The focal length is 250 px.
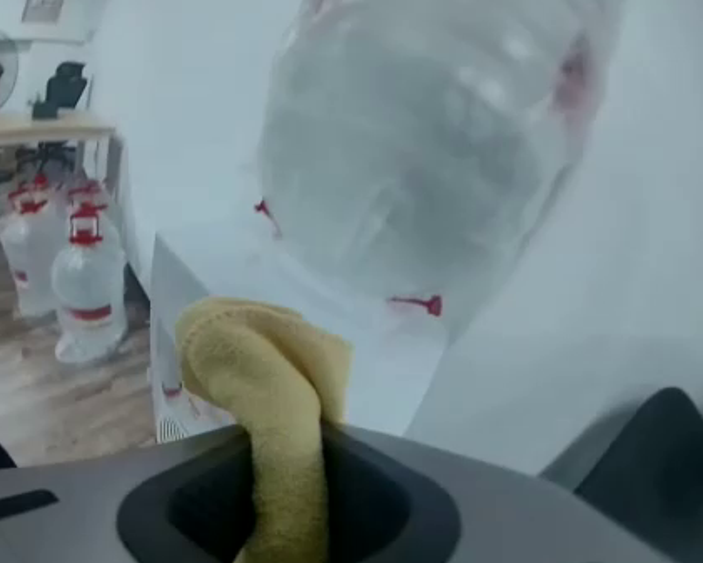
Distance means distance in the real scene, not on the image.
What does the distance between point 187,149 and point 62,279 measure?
0.61 m

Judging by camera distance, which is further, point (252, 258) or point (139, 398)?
point (139, 398)

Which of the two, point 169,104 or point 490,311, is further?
point 169,104

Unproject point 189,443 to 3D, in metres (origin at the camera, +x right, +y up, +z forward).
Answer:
(-0.053, -0.056, 0.065)

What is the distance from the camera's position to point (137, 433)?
1.876 feet

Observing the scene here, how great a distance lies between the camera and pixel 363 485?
0.229 feet

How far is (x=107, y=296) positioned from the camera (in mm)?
639

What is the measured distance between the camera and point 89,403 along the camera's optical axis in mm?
526

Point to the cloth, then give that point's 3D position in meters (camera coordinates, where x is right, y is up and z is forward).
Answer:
(269, 416), at (-0.029, -0.050, 0.082)

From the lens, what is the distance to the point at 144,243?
895 millimetres

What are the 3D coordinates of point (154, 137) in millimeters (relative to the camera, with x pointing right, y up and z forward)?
(-717, 582, 722)

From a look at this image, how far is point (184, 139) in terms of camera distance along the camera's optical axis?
63.3 cm

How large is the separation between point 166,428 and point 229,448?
0.46 m

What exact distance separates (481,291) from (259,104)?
56.7 centimetres

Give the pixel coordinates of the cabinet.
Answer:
(396, 368)

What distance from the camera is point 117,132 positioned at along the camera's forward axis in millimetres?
907

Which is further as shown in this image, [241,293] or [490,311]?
[490,311]

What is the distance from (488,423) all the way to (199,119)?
38.24 inches

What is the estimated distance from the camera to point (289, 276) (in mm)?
232
